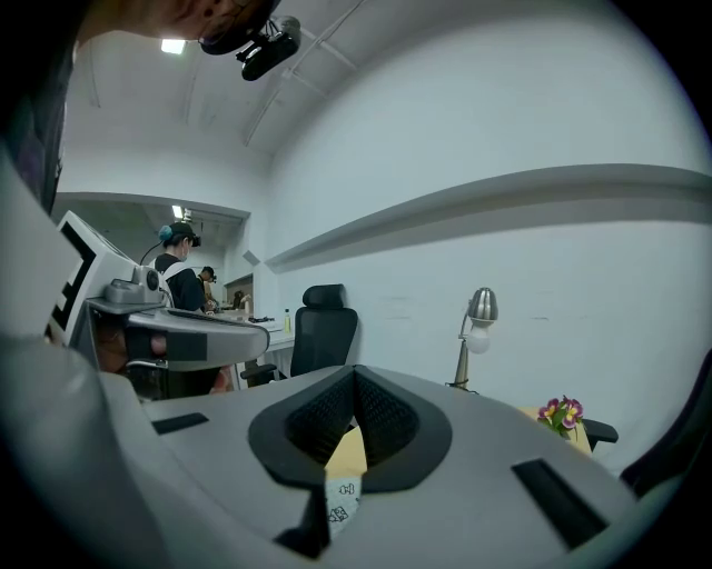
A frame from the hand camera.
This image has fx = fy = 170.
- depth of pixel (402, 271): 83.1 cm.
- pixel (364, 293)–pixel (289, 195) distance: 122.9 cm.
- pixel (394, 385) to pixel (503, 327) straight line: 71.0 cm.
- point-to-point distance pixel (337, 322)–pixel (396, 162): 94.1 cm.
- depth at pixel (396, 162): 68.1 cm.
- more distant: pixel (394, 385) or pixel (337, 322): Pixel (337, 322).
